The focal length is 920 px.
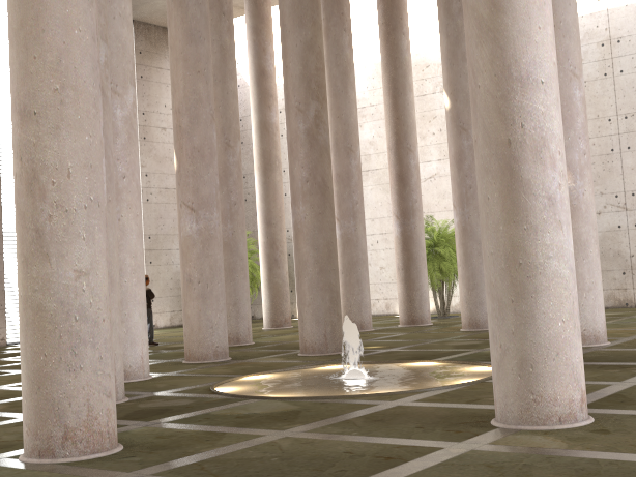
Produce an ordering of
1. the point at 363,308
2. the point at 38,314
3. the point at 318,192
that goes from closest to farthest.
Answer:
the point at 38,314 → the point at 318,192 → the point at 363,308

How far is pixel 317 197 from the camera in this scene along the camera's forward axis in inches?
652

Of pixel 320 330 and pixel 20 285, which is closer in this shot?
pixel 20 285

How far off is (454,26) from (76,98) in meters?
13.9

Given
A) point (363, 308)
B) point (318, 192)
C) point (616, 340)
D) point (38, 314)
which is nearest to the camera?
point (38, 314)

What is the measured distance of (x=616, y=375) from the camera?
436 inches

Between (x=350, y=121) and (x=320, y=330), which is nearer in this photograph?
(x=320, y=330)

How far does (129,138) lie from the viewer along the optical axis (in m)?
14.3

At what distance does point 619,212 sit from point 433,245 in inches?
202

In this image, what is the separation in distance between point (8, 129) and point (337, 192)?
10882mm

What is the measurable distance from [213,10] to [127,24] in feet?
21.1

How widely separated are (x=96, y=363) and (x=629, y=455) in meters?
4.36

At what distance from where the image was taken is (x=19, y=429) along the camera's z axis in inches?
384

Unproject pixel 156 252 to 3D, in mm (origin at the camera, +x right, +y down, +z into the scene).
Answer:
(-5441, 484, 31054)

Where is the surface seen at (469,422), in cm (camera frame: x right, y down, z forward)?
(137, 166, 839)

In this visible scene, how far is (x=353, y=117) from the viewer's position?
2269cm

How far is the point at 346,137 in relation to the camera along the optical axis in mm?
22554

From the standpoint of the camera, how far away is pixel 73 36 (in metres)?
8.00

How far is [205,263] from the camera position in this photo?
1659cm

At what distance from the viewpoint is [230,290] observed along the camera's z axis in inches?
800

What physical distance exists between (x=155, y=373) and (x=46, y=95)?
802 centimetres

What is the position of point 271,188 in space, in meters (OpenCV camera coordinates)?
(-1.32, -1.42, 26.21)

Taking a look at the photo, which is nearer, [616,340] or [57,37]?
[57,37]
